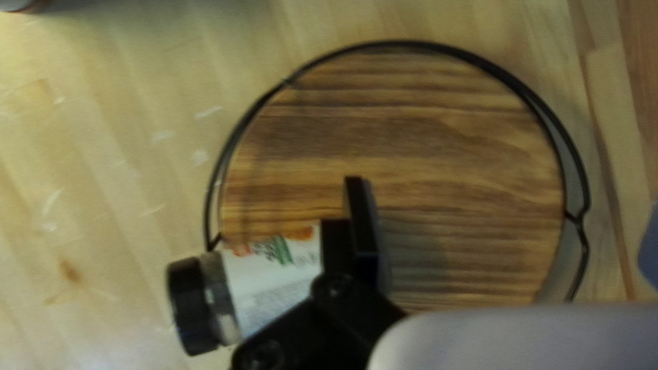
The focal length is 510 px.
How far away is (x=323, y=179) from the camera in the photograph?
1.075 ft

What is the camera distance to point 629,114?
0.345 m

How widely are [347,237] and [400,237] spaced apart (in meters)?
0.219

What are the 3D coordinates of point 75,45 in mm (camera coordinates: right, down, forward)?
(-167, -92, 325)

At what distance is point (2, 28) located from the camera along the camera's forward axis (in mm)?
321

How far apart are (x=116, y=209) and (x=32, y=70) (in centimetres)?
10.8

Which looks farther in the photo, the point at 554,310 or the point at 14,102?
the point at 14,102

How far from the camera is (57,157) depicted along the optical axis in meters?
0.348

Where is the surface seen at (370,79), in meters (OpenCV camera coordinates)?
(0.025, -0.065, 0.309)

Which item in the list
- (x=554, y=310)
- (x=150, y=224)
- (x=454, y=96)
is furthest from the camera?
(x=150, y=224)

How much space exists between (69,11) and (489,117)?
27.6 centimetres

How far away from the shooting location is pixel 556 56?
1.091ft

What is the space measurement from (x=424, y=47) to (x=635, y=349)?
25.4 centimetres

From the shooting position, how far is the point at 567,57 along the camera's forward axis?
33.3 centimetres

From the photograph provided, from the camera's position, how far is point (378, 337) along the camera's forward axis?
0.302 ft

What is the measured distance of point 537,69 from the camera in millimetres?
335

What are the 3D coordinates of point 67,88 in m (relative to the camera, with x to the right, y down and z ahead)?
(-0.177, -0.065, 0.333)

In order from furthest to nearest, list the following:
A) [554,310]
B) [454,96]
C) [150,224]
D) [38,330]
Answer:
[38,330], [150,224], [454,96], [554,310]

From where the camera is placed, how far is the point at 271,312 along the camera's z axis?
0.277 meters

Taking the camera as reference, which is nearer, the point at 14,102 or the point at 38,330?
the point at 14,102

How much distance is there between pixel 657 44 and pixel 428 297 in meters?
0.220

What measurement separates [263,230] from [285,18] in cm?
14.0

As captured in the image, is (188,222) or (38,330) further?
(38,330)
